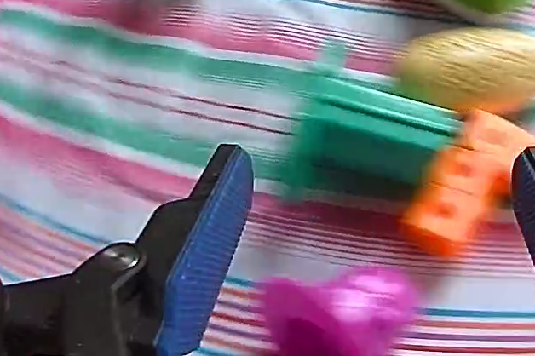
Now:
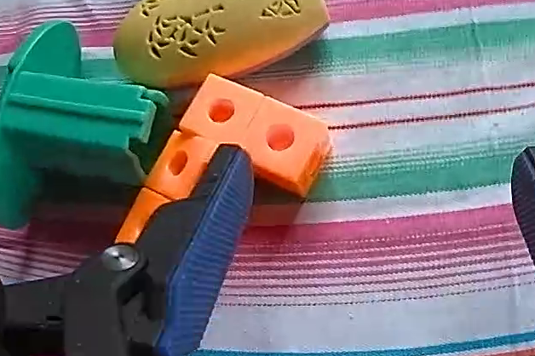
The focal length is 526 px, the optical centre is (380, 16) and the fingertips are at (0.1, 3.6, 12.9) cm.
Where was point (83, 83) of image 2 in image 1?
[392, 98]
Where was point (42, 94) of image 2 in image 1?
[356, 100]
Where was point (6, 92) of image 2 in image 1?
[313, 91]
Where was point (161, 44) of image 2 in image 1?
[445, 82]
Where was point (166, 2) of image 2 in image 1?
[446, 51]
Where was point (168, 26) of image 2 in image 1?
[452, 70]
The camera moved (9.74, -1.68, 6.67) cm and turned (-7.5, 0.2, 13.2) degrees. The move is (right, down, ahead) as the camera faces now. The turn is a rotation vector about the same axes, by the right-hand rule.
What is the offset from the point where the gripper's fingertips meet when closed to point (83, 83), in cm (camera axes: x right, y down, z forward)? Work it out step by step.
Match in image 1: (392, 98)
Lens distortion: too large to triangulate
Depth by eye ≈ 13.8 cm
Right of the camera ≈ -8.9 cm
Down from the camera ≈ 2.0 cm
From the fingertips = (right, down, depth) - fingertips = (-8.9, 2.0, 13.8) - (0.1, 3.6, 12.9) = (-9.0, -1.6, 0.9) cm
Between the fingers? no
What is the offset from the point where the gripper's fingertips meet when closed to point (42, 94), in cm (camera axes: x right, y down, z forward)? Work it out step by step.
Match in image 1: (356, 100)
Lens distortion: too large to triangulate
Depth by eye ≈ 13.6 cm
Right of the camera ≈ -10.4 cm
Down from the camera ≈ 2.4 cm
From the fingertips = (right, down, depth) - fingertips = (-10.4, 2.4, 13.6) - (0.1, 3.6, 12.9) = (-10.5, -1.2, 0.7) cm
Between the fingers? no
